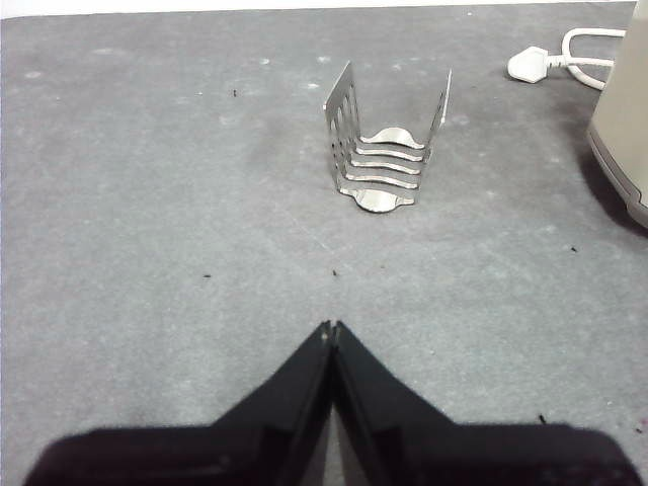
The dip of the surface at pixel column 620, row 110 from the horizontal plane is 89°.
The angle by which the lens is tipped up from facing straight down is 48°.
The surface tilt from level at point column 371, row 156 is 2°.
